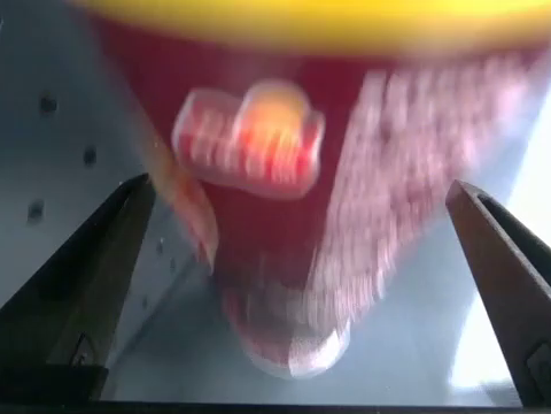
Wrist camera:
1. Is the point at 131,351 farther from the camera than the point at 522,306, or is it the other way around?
The point at 131,351
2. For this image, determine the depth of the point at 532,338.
8.4 cm
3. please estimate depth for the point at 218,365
20.5 cm
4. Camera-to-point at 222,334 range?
21.3 cm
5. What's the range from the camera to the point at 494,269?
9.9 cm
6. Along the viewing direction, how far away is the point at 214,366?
20.5 cm
